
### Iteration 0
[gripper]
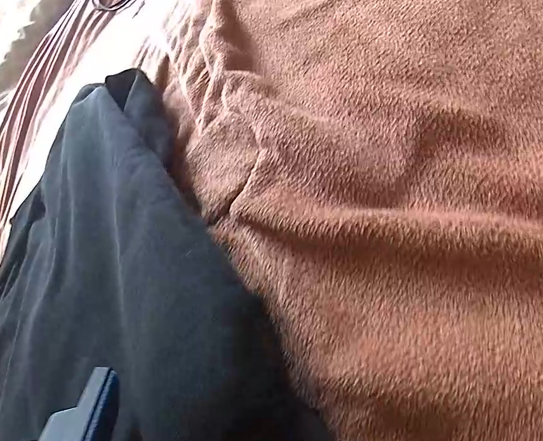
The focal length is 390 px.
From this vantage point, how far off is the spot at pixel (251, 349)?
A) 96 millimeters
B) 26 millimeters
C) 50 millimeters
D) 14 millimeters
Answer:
A) 96 millimeters
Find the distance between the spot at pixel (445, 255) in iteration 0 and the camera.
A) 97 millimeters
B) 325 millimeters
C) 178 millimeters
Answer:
A) 97 millimeters

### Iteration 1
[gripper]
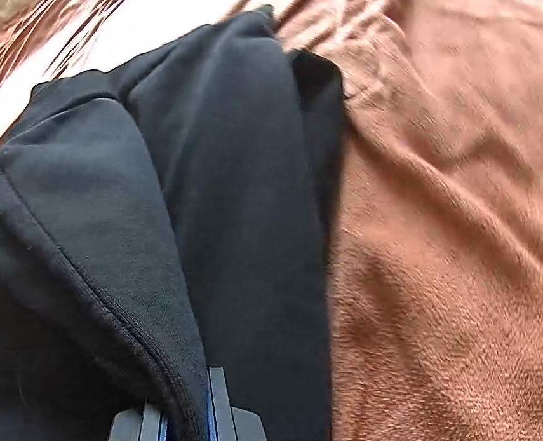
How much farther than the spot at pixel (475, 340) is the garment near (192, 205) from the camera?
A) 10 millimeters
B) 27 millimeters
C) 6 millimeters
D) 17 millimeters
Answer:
B) 27 millimeters

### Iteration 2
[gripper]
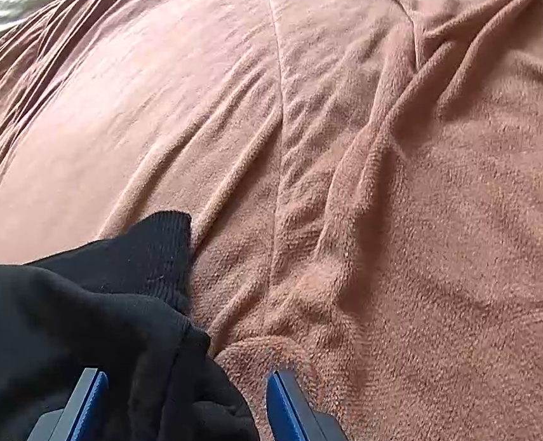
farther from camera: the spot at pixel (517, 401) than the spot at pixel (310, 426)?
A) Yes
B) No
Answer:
A) Yes

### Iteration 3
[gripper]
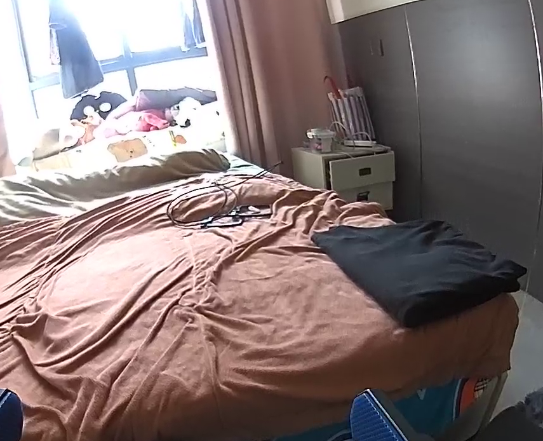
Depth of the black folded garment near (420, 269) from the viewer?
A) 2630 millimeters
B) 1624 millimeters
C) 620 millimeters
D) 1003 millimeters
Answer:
C) 620 millimeters
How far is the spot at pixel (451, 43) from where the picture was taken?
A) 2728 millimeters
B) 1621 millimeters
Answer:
B) 1621 millimeters
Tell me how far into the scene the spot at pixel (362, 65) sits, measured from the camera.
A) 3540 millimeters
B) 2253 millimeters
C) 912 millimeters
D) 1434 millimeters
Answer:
B) 2253 millimeters
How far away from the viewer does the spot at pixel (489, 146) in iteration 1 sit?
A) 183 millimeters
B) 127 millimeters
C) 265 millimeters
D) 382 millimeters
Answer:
A) 183 millimeters
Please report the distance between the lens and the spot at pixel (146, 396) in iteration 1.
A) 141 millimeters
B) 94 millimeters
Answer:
B) 94 millimeters
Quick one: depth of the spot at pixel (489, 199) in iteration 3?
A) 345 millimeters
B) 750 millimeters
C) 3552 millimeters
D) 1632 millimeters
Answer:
D) 1632 millimeters
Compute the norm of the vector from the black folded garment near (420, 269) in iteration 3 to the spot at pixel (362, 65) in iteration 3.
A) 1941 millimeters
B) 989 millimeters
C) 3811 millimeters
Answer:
A) 1941 millimeters
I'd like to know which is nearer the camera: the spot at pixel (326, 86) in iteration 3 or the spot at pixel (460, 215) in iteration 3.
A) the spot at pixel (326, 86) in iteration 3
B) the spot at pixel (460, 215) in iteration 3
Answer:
B) the spot at pixel (460, 215) in iteration 3
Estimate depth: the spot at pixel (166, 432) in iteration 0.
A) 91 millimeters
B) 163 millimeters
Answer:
A) 91 millimeters
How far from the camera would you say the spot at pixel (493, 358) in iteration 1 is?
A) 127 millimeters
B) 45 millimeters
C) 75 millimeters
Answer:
A) 127 millimeters
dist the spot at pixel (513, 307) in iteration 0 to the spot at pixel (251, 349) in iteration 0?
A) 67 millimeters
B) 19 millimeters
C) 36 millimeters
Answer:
A) 67 millimeters
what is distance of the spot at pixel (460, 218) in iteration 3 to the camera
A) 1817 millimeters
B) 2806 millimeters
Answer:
A) 1817 millimeters
